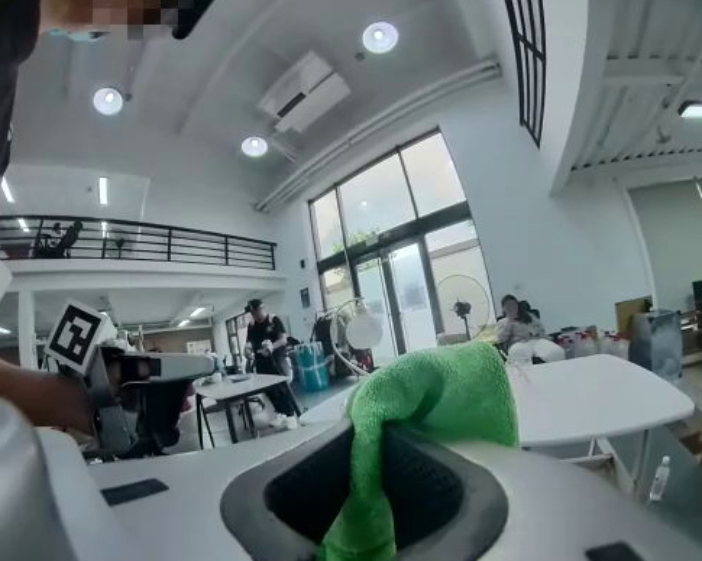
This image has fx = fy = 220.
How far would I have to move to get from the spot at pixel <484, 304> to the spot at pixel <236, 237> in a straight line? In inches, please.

213.3 inches

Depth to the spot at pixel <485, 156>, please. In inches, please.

118.2 inches

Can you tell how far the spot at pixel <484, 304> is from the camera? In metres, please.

3.064 metres

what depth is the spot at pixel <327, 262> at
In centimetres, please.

510.2 centimetres

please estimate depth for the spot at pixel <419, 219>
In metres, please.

3.864 metres

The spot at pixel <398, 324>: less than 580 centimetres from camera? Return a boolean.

true

